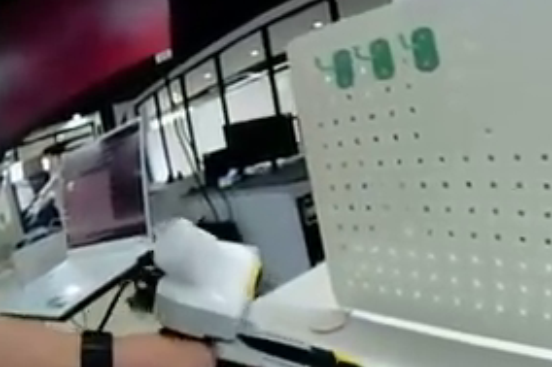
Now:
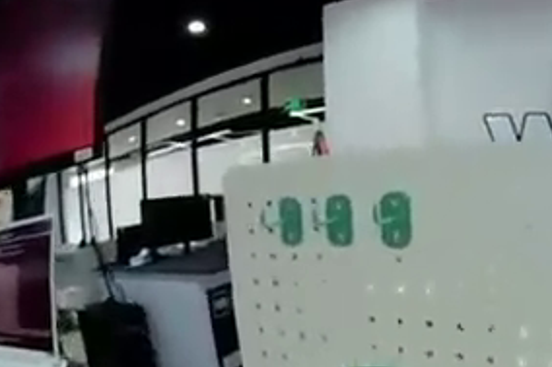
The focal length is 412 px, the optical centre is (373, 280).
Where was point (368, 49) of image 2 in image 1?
out of view
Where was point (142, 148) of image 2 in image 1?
[220, 82]
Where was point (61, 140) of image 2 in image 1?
[142, 49]
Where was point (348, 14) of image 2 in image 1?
out of view
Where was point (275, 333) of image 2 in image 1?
[339, 167]
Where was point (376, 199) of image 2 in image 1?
[407, 36]
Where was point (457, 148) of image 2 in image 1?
out of view
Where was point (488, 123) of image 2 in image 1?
out of view
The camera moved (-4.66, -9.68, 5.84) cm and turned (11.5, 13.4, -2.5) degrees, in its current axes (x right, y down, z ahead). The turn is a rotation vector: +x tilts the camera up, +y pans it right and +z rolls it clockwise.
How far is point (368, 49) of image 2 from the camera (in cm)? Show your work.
Same point in image 1: out of view, so can't triangulate
Depth by eye: about 246.5 cm
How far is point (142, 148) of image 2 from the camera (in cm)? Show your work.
Same point in image 1: (220, 82)
Lens distortion: too large to triangulate
Depth by eye: about 462.6 cm
